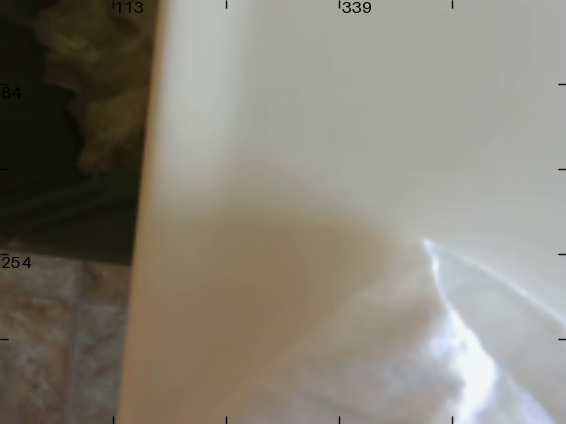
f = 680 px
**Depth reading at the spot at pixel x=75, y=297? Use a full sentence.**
Looking through the camera, the spot at pixel x=75, y=297 is about 39.3 in away.

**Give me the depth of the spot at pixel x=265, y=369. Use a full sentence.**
The camera is separated from the spot at pixel x=265, y=369 by 6.0 in.

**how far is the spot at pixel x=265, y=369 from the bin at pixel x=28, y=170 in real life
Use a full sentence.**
The Euclidean distance from the bin at pixel x=28, y=170 to the spot at pixel x=265, y=369 measures 24.1 in.

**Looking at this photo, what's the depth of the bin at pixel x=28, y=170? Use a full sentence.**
From the viewpoint of this photo, the bin at pixel x=28, y=170 is 27.7 in away.

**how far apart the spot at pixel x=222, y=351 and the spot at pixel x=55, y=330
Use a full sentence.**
In the real scene, the spot at pixel x=222, y=351 and the spot at pixel x=55, y=330 are separated by 36.2 in, point to point.

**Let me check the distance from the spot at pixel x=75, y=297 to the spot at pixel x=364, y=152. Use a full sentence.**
Taking depth into account, the spot at pixel x=75, y=297 and the spot at pixel x=364, y=152 are 36.1 in apart.

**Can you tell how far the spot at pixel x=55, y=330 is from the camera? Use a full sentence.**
The distance between the lens and the spot at pixel x=55, y=330 is 39.5 in.

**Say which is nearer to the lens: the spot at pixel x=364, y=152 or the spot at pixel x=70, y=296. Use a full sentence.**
Of the two, the spot at pixel x=364, y=152 and the spot at pixel x=70, y=296, the one nearest the camera is the spot at pixel x=364, y=152.

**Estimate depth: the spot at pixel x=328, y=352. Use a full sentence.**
From where the picture was taken, the spot at pixel x=328, y=352 is about 5.9 in away.

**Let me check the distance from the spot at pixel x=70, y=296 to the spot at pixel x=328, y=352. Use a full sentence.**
A string stretched from the spot at pixel x=70, y=296 to the spot at pixel x=328, y=352 would measure 35.8 in.

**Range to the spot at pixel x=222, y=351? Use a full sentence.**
The estimated depth of the spot at pixel x=222, y=351 from the camera is 6.1 in.

